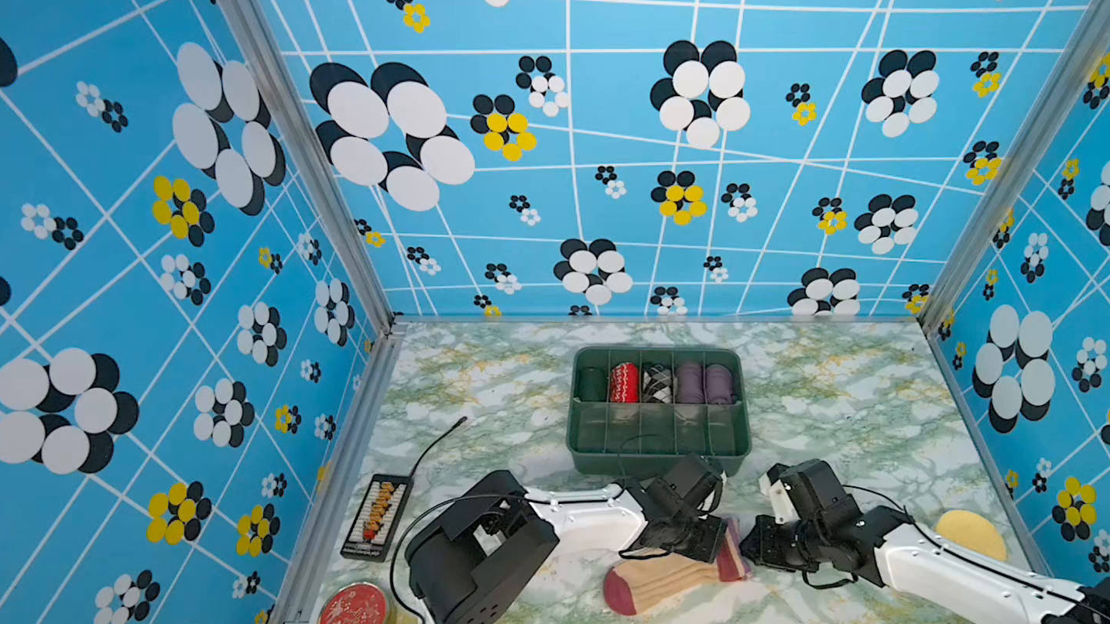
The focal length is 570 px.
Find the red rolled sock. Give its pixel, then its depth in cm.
(625, 377), 105.4 cm
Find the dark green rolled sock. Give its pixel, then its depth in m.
(592, 380), 1.057 m
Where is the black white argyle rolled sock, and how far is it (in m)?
(656, 378), 1.040 m
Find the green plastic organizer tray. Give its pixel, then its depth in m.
(691, 439), 1.044 m
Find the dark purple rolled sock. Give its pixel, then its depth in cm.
(719, 379), 104.2 cm
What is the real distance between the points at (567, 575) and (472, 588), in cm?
41.9
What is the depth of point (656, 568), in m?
0.88
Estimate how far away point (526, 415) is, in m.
1.07
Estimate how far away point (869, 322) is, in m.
1.25
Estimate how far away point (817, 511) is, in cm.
70.8
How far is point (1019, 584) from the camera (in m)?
0.49
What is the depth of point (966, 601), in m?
0.53
